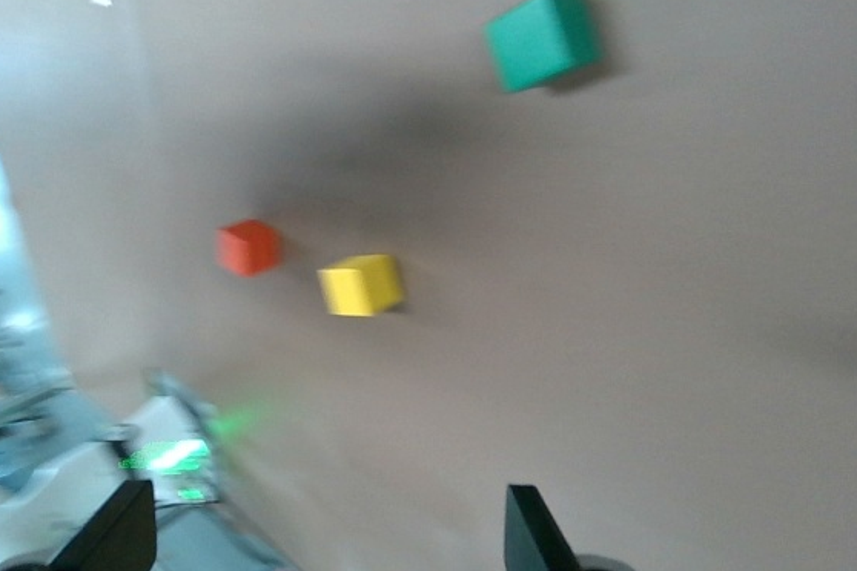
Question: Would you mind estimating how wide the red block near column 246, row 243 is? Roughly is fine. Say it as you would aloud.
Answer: Seventy-one millimetres.

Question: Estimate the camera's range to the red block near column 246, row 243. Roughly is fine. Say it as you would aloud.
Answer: Six hundred ninety-three millimetres.

